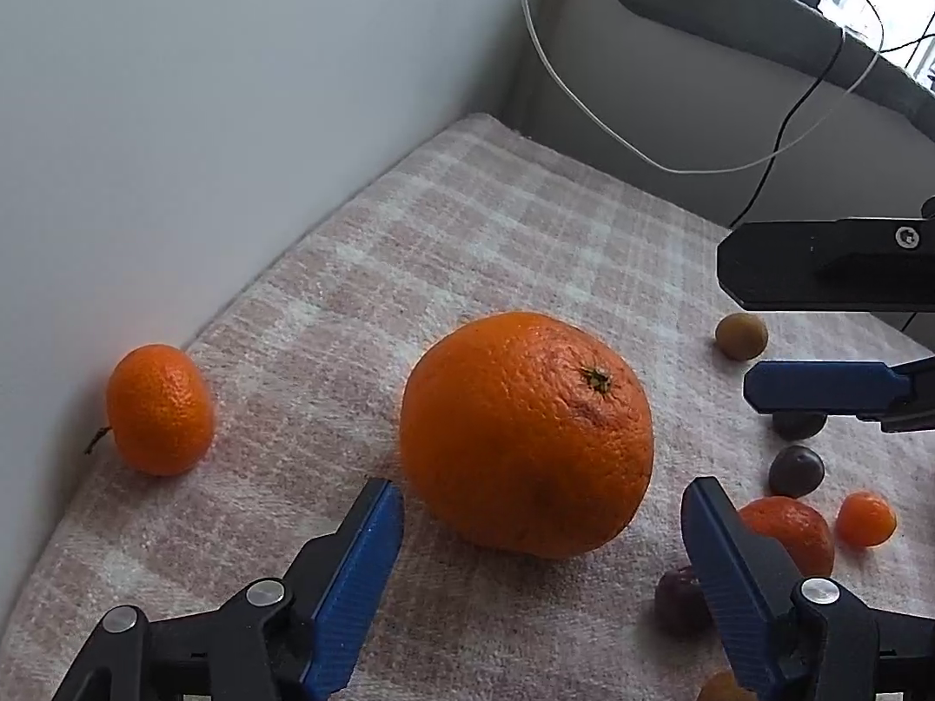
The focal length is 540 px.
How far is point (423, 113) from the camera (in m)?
0.30
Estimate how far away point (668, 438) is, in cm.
20.6
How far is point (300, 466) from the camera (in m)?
0.14
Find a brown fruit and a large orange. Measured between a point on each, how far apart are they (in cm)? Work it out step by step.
Brown fruit: at (739, 337), depth ≈ 25.9 cm
Large orange: at (527, 443), depth ≈ 12.1 cm
Gap across the image ≈ 10.6 cm
Depth gap = 25.9 − 12.1 = 13.8 cm
Straight-line distance = √(gap across the image² + depth gap²) = √(10.6² + 13.8²) = 17.4 cm
